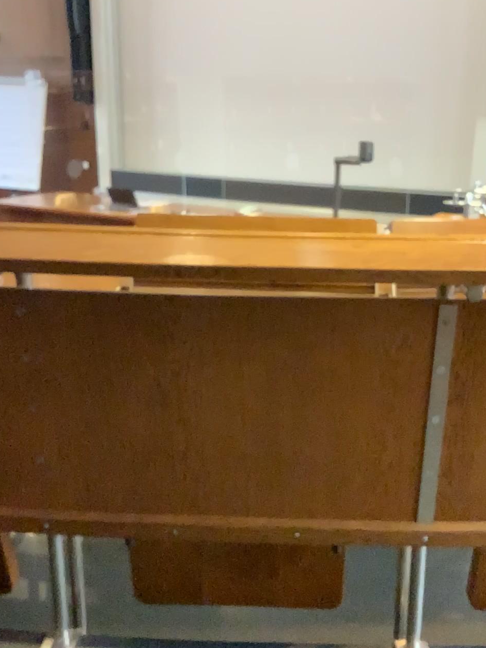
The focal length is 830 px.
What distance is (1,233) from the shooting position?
3.85 ft

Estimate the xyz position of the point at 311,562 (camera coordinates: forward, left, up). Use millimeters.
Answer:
(1572, -129, -455)

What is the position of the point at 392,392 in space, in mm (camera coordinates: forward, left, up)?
(1322, -238, -109)

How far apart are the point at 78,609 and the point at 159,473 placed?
61 cm

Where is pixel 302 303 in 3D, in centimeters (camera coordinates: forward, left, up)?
(127, -9, 3)

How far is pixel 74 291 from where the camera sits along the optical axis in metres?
1.34

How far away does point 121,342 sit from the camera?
4.35 ft

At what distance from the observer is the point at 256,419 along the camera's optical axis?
136cm

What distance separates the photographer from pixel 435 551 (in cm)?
201

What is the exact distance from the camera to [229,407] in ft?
4.44

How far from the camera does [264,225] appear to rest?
4.03 feet

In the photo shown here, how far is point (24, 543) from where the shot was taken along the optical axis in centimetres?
212

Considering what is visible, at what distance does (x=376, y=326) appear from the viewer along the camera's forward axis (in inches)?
50.4

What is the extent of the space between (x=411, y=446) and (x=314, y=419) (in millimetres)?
167
